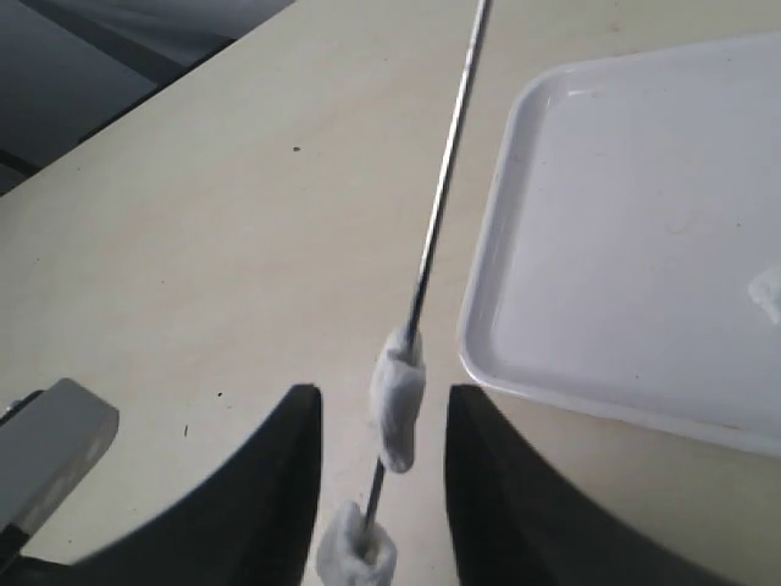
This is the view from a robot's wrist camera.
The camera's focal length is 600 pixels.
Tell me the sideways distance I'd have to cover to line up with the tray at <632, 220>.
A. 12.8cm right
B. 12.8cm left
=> A. 12.8cm right
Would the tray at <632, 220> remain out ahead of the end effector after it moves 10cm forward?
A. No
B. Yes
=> B. Yes
